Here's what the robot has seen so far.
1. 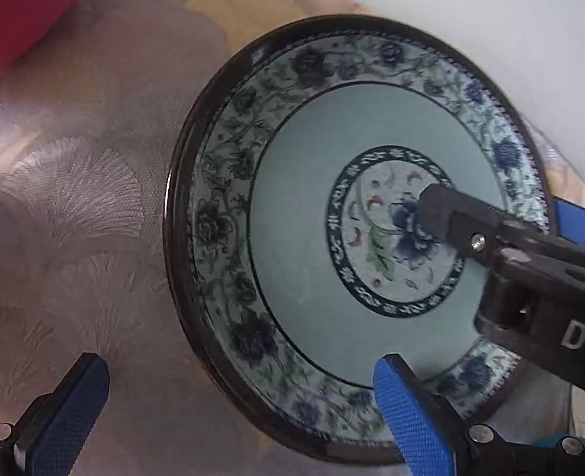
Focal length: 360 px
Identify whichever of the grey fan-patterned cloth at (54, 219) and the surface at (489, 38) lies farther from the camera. the surface at (489, 38)
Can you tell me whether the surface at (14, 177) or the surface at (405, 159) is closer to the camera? the surface at (14, 177)
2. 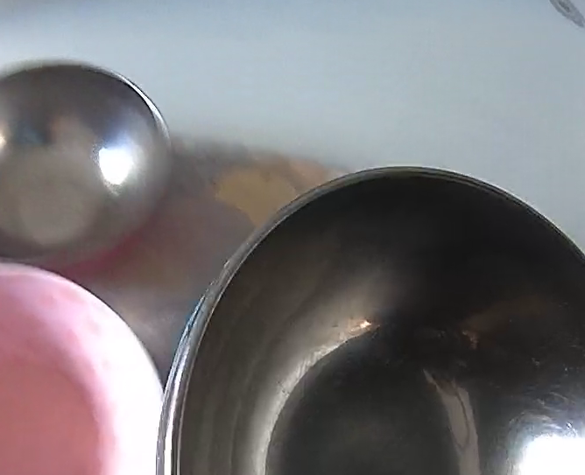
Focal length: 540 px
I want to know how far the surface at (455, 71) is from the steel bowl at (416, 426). 36.5 centimetres
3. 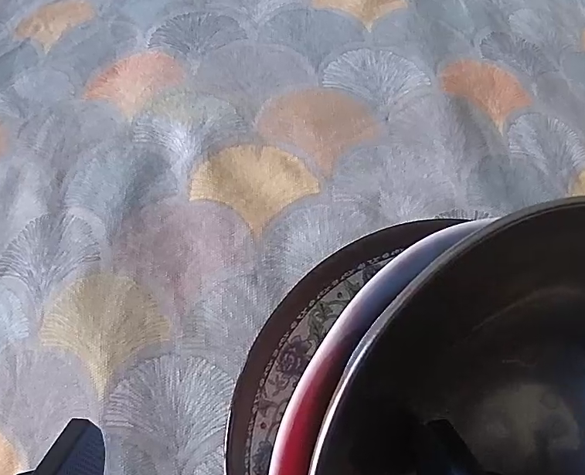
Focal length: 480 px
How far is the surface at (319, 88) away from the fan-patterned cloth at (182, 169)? 7.0 centimetres
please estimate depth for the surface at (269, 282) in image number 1 12.2 centimetres
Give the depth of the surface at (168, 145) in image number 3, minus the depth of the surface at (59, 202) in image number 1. 8.0 centimetres
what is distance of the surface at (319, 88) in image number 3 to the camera 20.2 centimetres
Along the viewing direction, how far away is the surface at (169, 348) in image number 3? 15.8 centimetres
